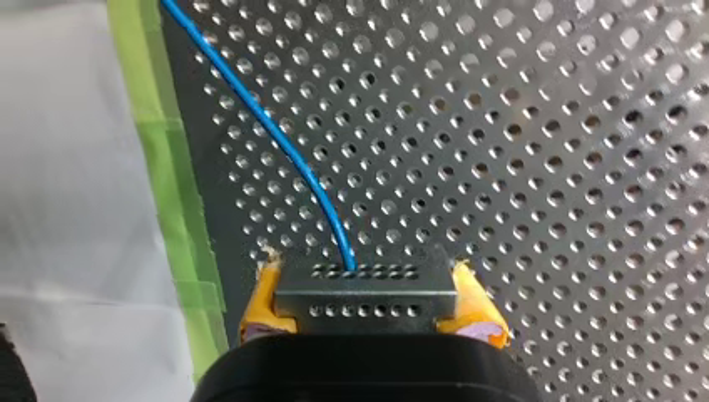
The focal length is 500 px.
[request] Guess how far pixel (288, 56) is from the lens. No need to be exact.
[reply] I'd say 0.31 m.
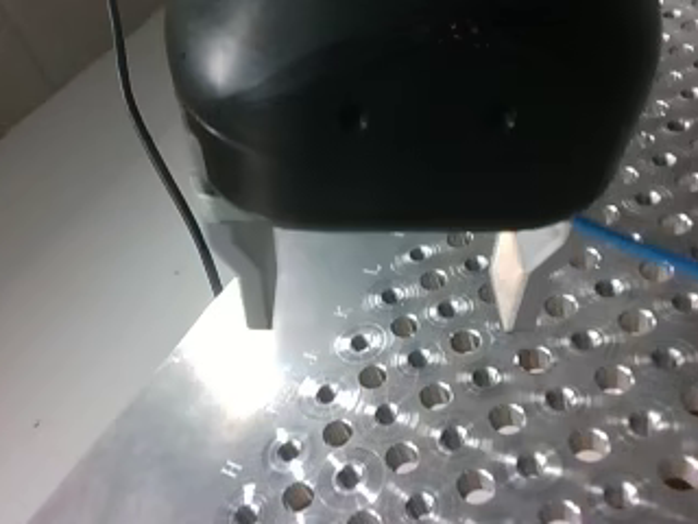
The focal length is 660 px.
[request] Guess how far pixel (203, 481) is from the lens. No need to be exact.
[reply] I'd say 0.18 m.
